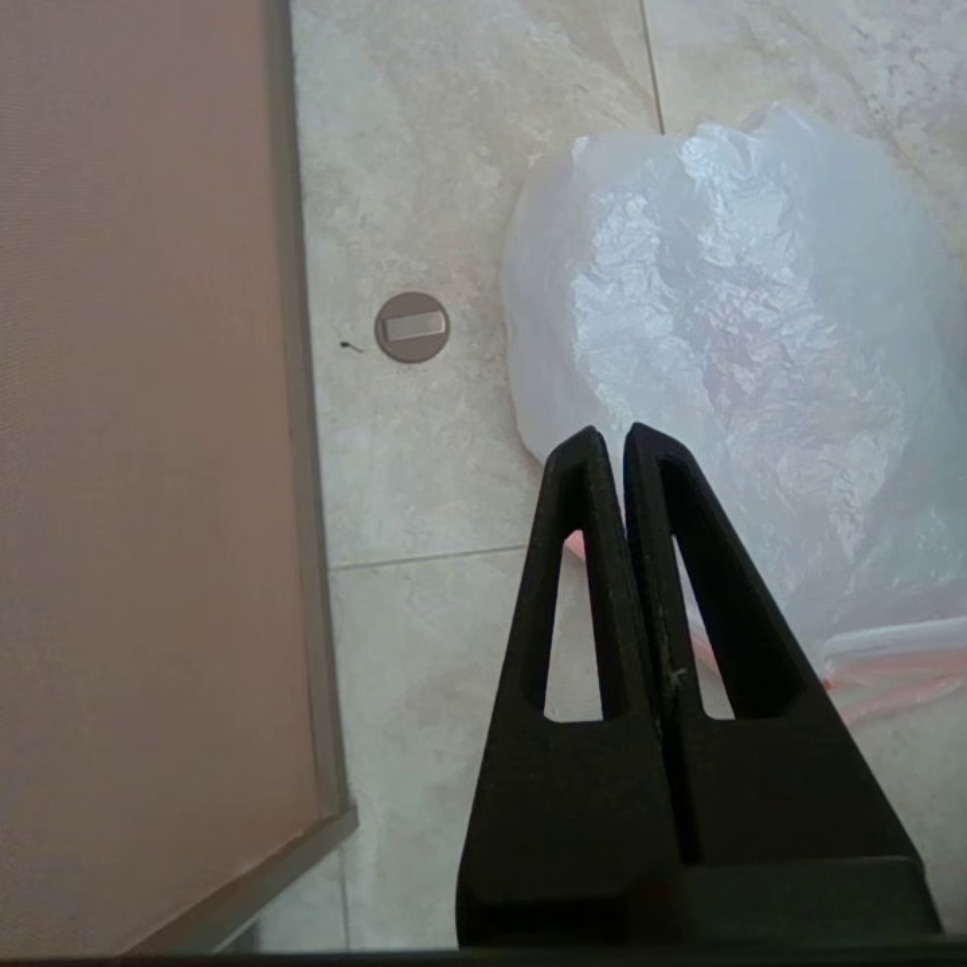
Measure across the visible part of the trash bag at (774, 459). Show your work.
Actual span ≈ 41.8 cm
Edge pixels: (669, 137), (859, 716)
Span in pixels = √((859 - 669)² + (716 - 137)²) = 609 px
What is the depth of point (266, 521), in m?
0.540
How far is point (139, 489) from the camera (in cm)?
38.9
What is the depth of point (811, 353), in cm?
54.3
